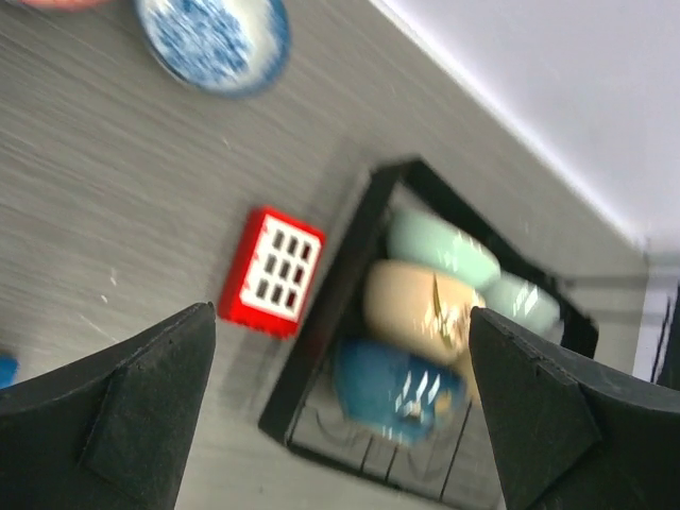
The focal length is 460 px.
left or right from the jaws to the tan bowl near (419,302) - right
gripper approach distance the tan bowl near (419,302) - 0.134 m
